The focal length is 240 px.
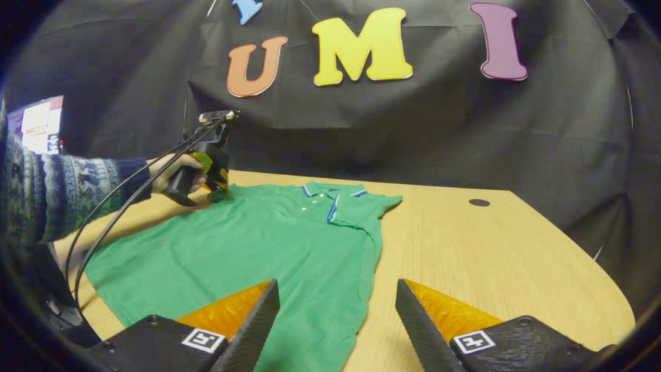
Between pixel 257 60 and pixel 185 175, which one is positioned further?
pixel 257 60

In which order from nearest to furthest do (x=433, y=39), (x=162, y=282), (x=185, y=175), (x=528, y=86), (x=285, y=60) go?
1. (x=162, y=282)
2. (x=185, y=175)
3. (x=528, y=86)
4. (x=433, y=39)
5. (x=285, y=60)

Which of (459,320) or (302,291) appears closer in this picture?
(459,320)

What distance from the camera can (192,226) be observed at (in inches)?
14.95

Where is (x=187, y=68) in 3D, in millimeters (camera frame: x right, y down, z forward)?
(-725, -654, 896)

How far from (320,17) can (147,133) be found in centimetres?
93.5

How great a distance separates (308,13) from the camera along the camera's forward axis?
2.310 feet

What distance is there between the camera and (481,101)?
1.801 ft

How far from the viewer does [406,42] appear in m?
0.586

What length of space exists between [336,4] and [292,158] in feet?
2.328

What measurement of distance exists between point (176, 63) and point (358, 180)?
1.082m

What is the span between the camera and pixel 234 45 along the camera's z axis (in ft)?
2.826

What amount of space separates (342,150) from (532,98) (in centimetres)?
66.3

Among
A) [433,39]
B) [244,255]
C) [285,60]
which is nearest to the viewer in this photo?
[244,255]

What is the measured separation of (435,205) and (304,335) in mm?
437

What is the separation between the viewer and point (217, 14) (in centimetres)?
84.9

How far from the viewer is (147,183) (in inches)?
11.92

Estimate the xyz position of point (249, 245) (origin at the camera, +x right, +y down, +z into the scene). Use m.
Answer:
(-0.121, 0.101, 0.331)

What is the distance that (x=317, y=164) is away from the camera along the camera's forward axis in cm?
84.8

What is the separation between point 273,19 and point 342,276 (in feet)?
3.616

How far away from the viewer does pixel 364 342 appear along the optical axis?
15.8 centimetres

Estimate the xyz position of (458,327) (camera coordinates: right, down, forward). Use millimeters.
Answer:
(57, 74, 78)

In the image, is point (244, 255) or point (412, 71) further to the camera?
point (412, 71)
